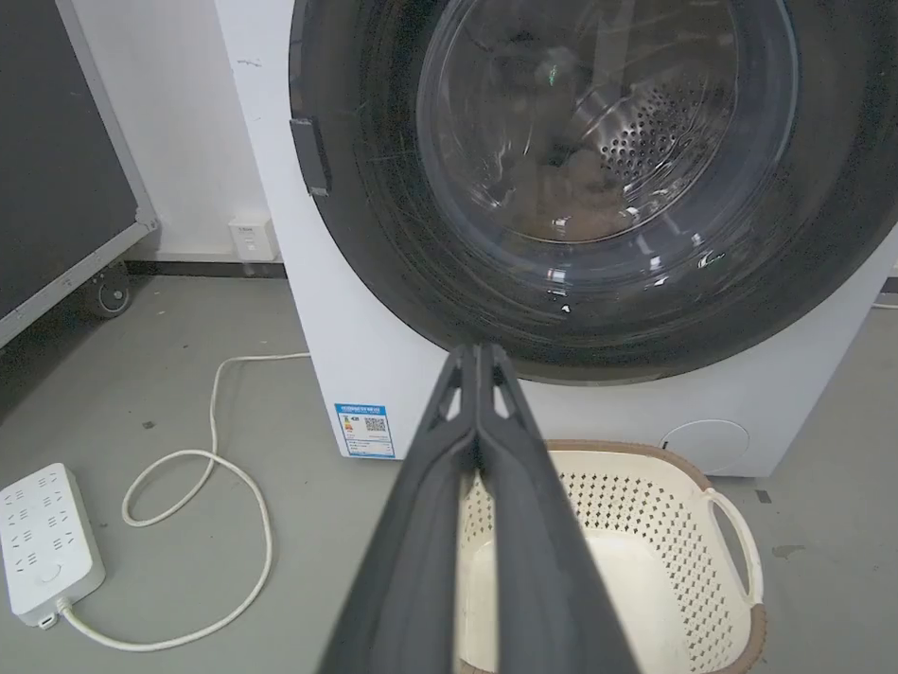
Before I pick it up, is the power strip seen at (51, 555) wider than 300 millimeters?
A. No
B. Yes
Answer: A.
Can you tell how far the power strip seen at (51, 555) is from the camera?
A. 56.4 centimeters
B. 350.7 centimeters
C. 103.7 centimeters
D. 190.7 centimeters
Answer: A.
